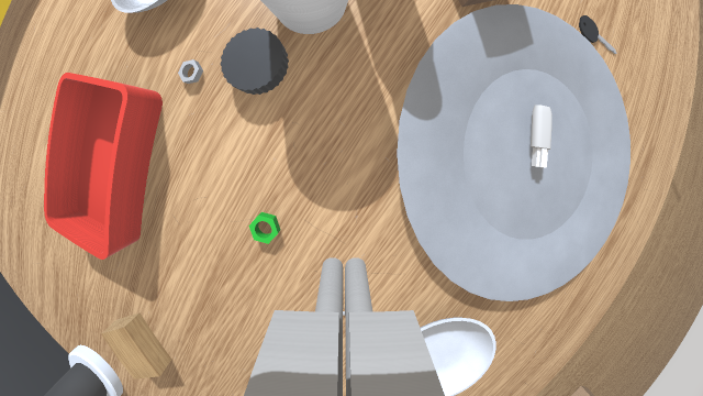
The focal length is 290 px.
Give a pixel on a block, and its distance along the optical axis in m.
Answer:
(136, 347), 0.200 m

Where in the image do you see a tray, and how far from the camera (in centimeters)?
[90, 157], 19.2 centimeters

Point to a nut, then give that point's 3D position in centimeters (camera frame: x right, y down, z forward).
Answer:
(259, 233), at (-6.7, 2.6, 20.8)

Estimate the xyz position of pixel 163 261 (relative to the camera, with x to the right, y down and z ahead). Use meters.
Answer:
(-0.164, 0.055, 0.215)

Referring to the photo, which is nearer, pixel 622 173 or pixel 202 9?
pixel 202 9

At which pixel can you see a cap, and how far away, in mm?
[254, 61], 172 mm

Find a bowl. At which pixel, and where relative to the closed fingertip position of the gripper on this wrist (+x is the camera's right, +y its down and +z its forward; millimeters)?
(459,351), offset (105, 108, 107)

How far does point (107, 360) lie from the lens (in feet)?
0.782

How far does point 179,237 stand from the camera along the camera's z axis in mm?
212

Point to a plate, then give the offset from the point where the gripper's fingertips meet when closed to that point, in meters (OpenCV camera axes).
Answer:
(488,153), offset (0.107, -0.070, 0.074)

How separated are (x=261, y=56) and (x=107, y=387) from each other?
0.424 meters

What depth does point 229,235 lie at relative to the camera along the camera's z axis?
0.698 ft

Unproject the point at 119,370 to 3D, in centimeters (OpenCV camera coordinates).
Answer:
(-29.2, 21.6, 24.1)

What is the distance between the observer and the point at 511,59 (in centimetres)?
18.7

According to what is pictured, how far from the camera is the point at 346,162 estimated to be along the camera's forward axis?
8.09 inches

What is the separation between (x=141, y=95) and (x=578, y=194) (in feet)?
1.204

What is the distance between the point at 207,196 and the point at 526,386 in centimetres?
40.2

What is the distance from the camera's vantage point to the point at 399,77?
0.195 metres

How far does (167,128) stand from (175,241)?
92 millimetres

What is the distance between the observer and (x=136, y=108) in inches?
6.31

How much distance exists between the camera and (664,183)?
8.70 inches
